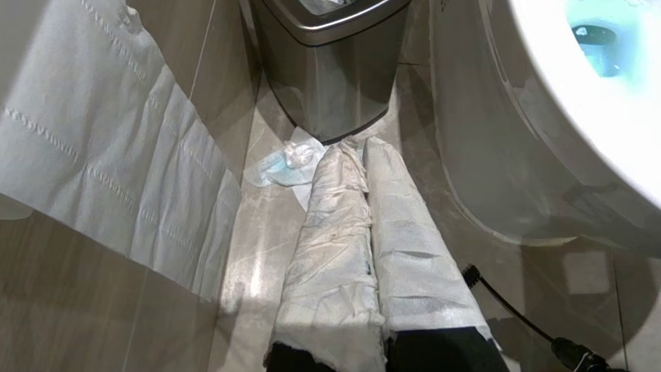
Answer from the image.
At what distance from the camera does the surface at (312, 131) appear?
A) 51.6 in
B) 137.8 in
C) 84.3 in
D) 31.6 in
D
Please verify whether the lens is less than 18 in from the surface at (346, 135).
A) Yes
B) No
B
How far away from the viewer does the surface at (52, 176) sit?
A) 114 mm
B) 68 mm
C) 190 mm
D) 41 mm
C
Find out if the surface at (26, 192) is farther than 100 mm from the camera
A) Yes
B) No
A
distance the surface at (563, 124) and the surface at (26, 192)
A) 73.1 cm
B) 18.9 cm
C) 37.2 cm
C
